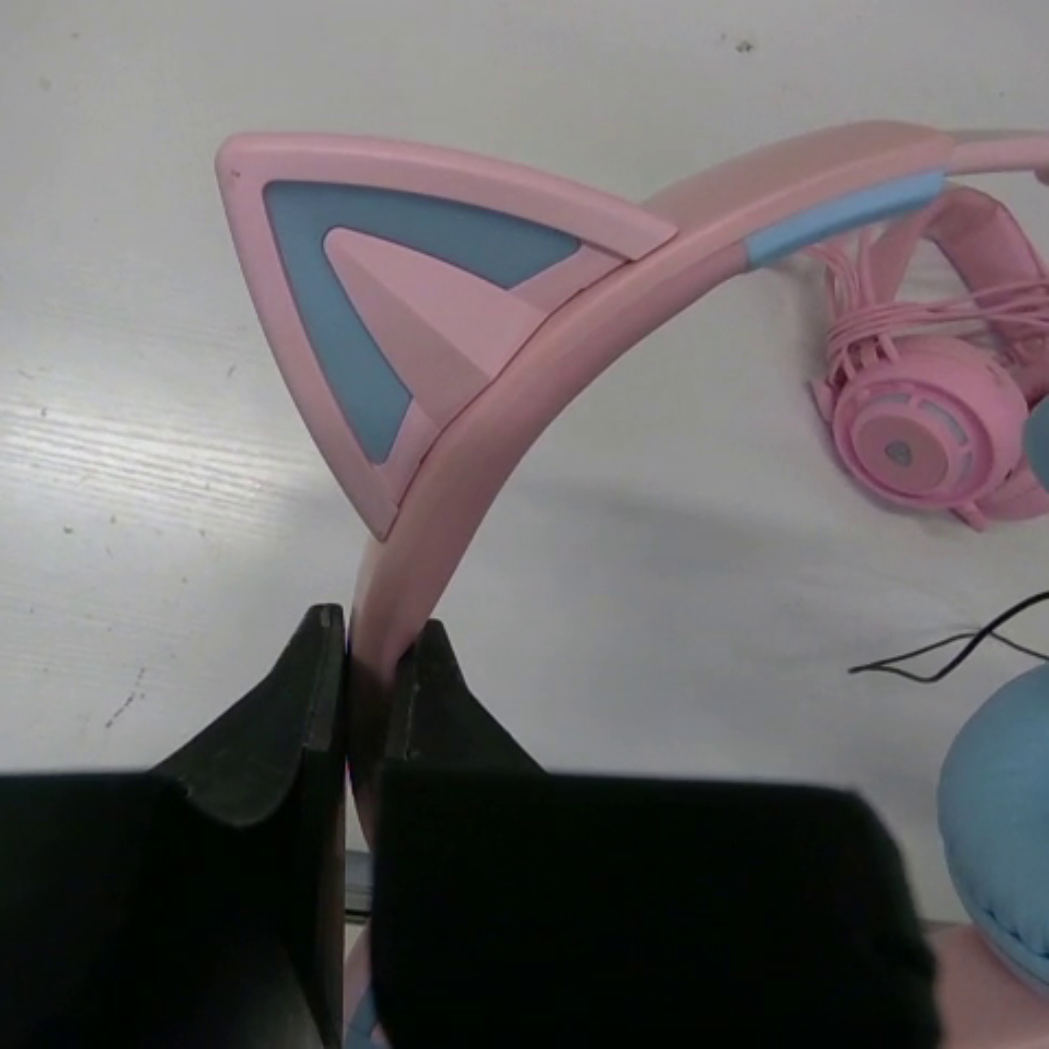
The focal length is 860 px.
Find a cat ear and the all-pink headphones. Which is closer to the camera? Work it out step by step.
Cat ear: pixel (403, 263), depth ≈ 10.6 cm
All-pink headphones: pixel (923, 405), depth ≈ 48.0 cm
Comparison: 10.6 < 48.0
Closer to the camera: cat ear
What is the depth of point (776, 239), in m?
0.106
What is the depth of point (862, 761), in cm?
56.9
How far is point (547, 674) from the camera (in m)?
0.536
